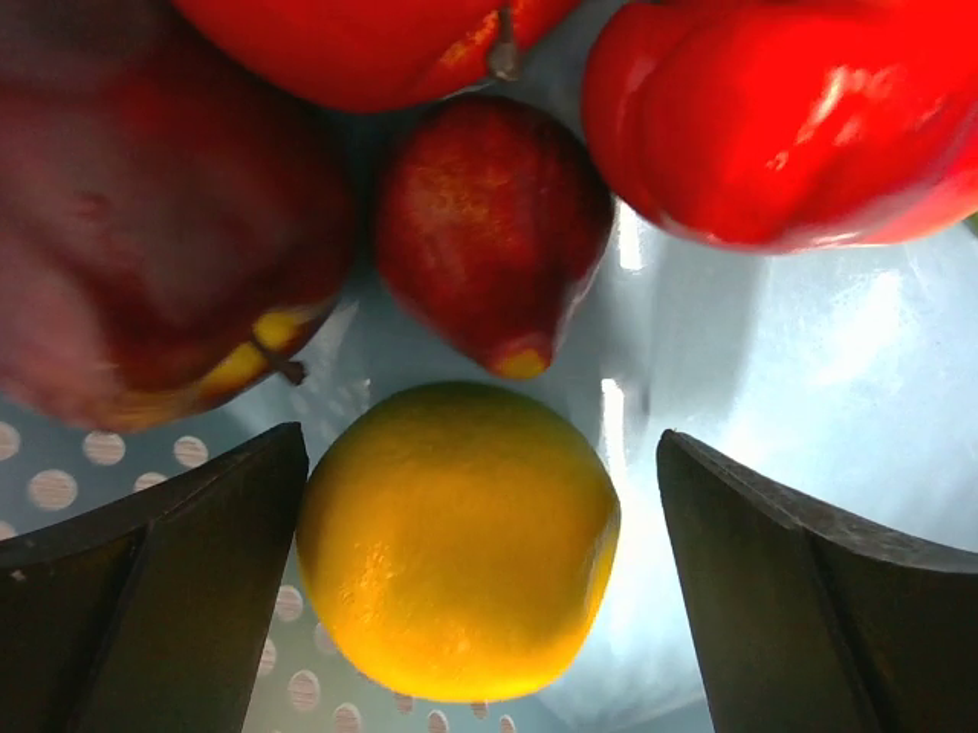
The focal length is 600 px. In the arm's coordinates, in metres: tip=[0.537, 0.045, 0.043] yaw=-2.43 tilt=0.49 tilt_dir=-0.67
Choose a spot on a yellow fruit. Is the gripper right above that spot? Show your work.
Yellow fruit: at (460, 519)
Where the gripper would land: (480, 437)
Error right in the picture ~ 0.000 m
Error up in the picture ~ 0.004 m
Picture right, in the arm's axes = (cos(yaw), sin(yaw)) = (cos(-2.43), sin(-2.43)) = (-0.757, -0.653)
Picture up, in the arm's axes = (-sin(yaw), cos(yaw)) = (0.653, -0.757)
Move = error right * picture right + error up * picture up = 0.000 * (-0.757, -0.653) + 0.004 * (0.653, -0.757) = (0.003, -0.003) m
Goal = tip + move = (0.537, 0.045) + (0.003, -0.003) = (0.540, 0.042) m
Distance to move = sqrt(0.003**2 + (-0.003)**2) = 0.004 m
Lined up (within 0.02 m)? 0.004 < 0.02, so yes
